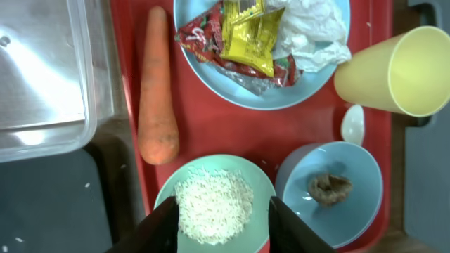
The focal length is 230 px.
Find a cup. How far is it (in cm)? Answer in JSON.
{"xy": [401, 88], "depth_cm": 24.0}
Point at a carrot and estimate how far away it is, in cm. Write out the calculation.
Location: (158, 140)
Edges: (148, 15), (160, 164)
Size in the image = √((160 − 148)² + (164 − 15)²) = 149 px
Actual size ≈ 13.9 cm
Distance = focal length × actual size / size in the image = 230 × 13.9 / 149 = 21.5 cm
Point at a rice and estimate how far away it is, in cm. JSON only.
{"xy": [214, 196], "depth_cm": 25.0}
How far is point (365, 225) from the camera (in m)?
0.250
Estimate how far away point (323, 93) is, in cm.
27.0
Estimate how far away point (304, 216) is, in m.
0.286
